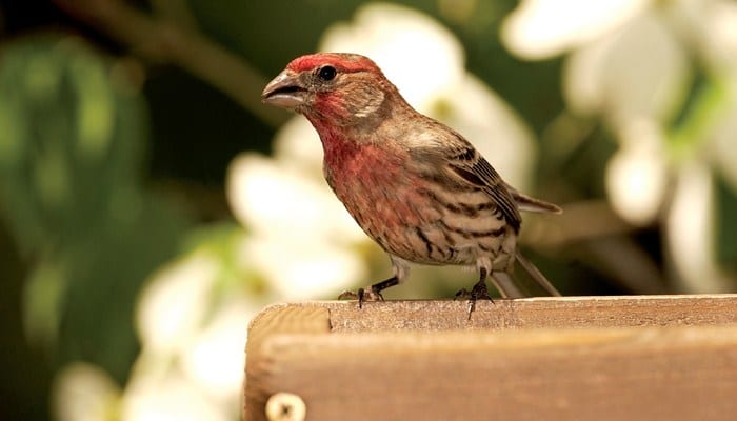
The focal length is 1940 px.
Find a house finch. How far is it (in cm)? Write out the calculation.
Position in the image: (407, 175)
Edge pixels: (290, 63), (557, 295)
Size in the image = sqrt((557 - 290)^2 + (295 - 63)^2) = 354 px
True size ≈ 12.3 cm
Depth = focal length * true size / size in the image = 1940 * 12.3 / 354 = 67.4 cm
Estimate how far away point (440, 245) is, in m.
0.69
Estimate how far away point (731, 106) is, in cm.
84.5
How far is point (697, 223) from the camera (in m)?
0.88
